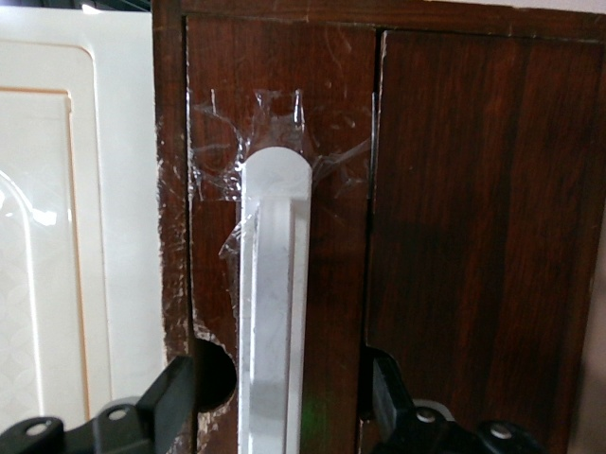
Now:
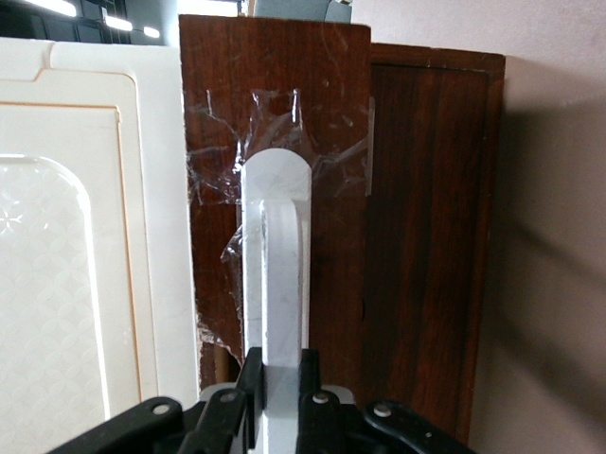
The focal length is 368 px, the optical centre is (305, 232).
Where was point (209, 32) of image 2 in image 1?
moved
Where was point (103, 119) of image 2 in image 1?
[49, 108]
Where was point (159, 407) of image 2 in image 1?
on the gripper
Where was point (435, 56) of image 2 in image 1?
[520, 19]
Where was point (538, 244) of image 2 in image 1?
out of view
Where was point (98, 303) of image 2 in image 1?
[38, 353]
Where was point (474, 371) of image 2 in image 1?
out of view
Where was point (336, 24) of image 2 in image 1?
moved
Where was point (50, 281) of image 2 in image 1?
out of view
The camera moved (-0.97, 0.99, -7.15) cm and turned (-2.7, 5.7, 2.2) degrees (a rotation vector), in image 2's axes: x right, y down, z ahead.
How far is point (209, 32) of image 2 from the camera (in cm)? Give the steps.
Same point in image 1: it moved, so can't triangulate
Estimated depth: about 14.7 cm
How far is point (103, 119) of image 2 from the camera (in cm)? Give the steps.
Same point in image 1: (49, 108)
Lens distortion: small
With the camera's turn undone = (49, 108) rotated by (2.7, -5.7, -2.2) degrees = (-20, 89)
Parallax in x = -20 - 103 = -123 px
Pixels from centre = -20 - 305 = -325 px
Depth = (focal length * move right - pixels from centre * move ahead) / parallax = (368 * (-0.97) - (-325) * (-7.15)) / (-123) = (-356.96 - 2323.75) / (-123) = -2680.71 / (-123) = 21.8 cm
